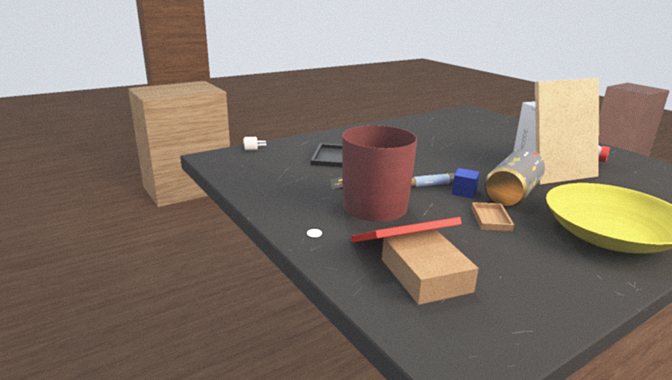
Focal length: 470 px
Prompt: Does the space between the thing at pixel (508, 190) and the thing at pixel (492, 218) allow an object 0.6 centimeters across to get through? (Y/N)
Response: Y

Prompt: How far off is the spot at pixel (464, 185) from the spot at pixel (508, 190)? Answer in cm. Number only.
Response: 7.0

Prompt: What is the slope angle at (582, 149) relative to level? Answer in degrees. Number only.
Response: 73

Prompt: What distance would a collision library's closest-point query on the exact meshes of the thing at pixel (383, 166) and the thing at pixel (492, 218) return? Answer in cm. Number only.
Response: 10.2

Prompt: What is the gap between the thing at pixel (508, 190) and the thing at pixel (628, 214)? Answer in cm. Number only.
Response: 3.0

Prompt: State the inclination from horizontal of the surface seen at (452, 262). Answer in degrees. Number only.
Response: 0

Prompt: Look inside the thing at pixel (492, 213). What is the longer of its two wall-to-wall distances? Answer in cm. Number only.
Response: 6.4

